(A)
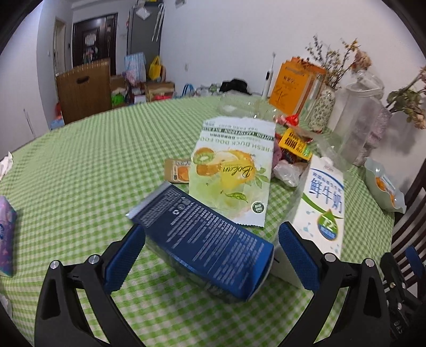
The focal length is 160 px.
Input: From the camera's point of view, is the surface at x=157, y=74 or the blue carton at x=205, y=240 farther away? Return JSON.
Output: {"result": "surface at x=157, y=74"}
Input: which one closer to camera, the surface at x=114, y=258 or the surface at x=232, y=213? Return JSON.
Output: {"result": "surface at x=114, y=258"}
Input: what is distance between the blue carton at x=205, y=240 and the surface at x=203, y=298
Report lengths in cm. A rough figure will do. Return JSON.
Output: {"result_cm": 8}
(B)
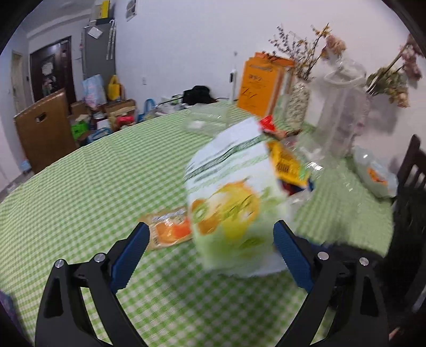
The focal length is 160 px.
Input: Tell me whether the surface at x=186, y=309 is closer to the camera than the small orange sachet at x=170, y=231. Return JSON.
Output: {"result": true}
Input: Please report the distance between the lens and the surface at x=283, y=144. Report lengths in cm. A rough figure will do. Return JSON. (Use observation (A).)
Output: {"result_cm": 26}
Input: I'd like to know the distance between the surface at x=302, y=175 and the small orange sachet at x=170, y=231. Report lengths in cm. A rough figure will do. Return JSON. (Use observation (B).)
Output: {"result_cm": 20}
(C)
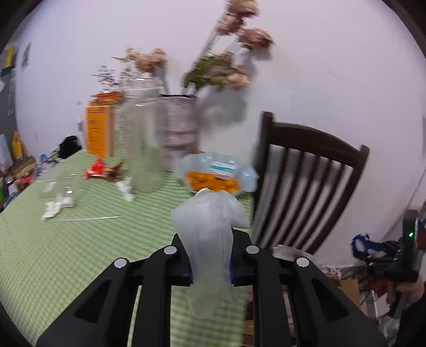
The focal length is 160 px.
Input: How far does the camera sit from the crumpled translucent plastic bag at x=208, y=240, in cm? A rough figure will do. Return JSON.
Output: {"result_cm": 8}
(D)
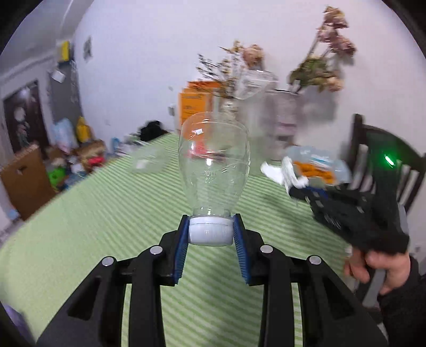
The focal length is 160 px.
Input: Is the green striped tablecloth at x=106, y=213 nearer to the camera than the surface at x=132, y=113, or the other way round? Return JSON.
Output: {"result": "green striped tablecloth at x=106, y=213"}
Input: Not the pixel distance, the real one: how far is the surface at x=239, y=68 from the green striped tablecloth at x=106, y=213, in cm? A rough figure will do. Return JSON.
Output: {"result_cm": 64}
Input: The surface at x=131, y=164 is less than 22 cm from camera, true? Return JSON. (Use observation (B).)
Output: {"result": false}
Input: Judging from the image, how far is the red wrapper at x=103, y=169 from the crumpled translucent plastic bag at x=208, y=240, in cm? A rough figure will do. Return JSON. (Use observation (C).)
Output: {"result_cm": 51}
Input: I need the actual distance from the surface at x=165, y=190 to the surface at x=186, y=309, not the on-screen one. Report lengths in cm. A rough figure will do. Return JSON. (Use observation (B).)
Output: {"result_cm": 19}
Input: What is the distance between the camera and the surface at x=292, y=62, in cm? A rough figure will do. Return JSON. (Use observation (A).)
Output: {"result_cm": 49}
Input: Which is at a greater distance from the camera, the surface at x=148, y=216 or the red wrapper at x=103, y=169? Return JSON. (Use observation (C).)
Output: {"result": "red wrapper at x=103, y=169"}
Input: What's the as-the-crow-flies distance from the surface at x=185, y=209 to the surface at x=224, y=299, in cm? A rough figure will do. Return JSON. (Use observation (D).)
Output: {"result_cm": 21}
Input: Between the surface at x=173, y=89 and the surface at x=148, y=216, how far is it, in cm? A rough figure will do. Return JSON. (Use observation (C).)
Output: {"result_cm": 44}
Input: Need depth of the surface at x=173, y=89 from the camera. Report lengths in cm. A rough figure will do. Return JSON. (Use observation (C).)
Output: {"result_cm": 52}
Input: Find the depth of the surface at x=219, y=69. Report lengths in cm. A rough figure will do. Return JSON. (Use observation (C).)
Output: {"result_cm": 38}
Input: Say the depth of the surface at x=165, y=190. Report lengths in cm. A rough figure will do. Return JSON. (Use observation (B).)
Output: {"result_cm": 27}
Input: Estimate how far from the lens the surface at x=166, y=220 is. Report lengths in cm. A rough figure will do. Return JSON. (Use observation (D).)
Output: {"result_cm": 33}
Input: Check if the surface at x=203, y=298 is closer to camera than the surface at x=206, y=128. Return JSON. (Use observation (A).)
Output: {"result": true}
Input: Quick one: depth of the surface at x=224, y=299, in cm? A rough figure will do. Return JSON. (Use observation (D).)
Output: {"result_cm": 20}
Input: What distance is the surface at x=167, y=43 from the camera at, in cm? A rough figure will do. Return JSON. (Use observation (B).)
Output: {"result_cm": 92}
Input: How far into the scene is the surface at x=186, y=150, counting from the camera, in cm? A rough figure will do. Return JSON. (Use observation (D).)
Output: {"result_cm": 12}
